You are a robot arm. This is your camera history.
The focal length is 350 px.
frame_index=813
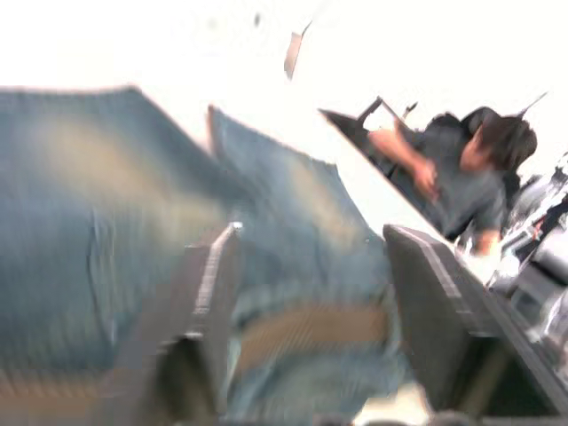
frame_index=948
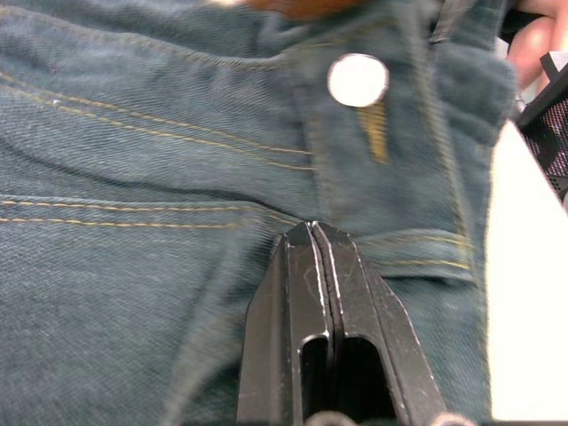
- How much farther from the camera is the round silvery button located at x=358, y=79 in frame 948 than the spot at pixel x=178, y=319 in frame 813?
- 0.054 metres
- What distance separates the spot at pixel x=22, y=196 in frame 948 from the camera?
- 0.091 metres
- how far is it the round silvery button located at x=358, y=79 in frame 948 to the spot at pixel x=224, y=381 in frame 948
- 0.097 metres
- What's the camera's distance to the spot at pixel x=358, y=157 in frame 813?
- 0.704 metres
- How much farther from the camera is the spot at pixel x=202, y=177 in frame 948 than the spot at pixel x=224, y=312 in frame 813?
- 0.025 metres
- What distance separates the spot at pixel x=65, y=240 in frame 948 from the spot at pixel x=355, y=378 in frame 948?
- 0.076 metres
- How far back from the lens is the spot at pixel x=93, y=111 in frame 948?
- 0.105 metres
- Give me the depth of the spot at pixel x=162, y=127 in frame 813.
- 0.350 metres
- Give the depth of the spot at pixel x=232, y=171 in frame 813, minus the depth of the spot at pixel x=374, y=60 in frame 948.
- 0.255 metres
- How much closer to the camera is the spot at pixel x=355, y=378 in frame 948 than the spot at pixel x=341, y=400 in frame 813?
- 0.195 metres
